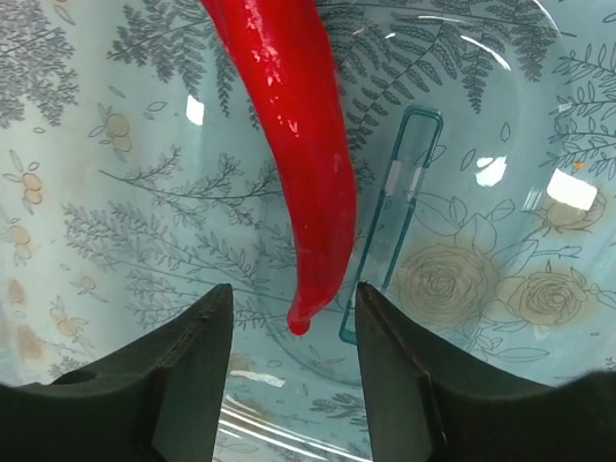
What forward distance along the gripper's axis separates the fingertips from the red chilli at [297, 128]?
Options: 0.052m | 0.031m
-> 0.031m
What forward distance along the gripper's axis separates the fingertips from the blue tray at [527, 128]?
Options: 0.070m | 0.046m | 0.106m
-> 0.046m
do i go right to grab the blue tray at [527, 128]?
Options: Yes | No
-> Yes
